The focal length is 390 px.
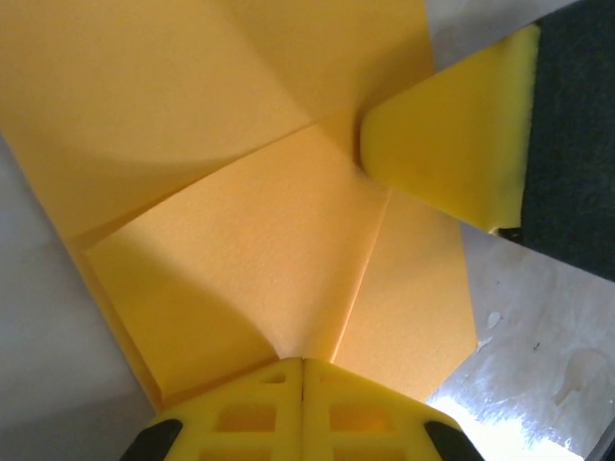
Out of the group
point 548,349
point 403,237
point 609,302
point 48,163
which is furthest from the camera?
point 609,302

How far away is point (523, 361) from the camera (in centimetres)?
16.6

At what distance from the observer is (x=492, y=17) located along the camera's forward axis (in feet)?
0.390

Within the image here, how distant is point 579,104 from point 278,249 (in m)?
0.060

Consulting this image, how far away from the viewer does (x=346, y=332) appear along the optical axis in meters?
0.102

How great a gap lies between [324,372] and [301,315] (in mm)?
15

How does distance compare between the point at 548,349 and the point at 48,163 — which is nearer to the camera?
the point at 48,163

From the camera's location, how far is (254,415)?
2.84 inches

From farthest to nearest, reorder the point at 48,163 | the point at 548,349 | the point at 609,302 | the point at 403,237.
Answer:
the point at 609,302
the point at 548,349
the point at 403,237
the point at 48,163

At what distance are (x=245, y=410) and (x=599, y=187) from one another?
2.79 inches

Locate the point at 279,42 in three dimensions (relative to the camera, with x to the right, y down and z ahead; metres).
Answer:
(-0.006, -0.038, 0.079)

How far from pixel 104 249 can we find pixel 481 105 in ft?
0.226

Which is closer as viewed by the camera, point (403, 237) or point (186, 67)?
point (186, 67)

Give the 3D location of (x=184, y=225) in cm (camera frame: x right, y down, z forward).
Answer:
(-2.3, -0.1, 7.4)

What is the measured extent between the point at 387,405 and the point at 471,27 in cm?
10.6

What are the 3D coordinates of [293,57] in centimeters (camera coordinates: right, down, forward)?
(-0.3, -3.6, 8.2)

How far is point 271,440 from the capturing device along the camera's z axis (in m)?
0.059

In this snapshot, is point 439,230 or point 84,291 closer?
point 84,291

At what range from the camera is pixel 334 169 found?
0.092 metres

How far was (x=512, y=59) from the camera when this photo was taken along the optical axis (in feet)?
0.206

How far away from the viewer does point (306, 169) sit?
3.45 inches

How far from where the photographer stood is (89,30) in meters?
0.060

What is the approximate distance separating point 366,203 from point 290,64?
0.124 ft
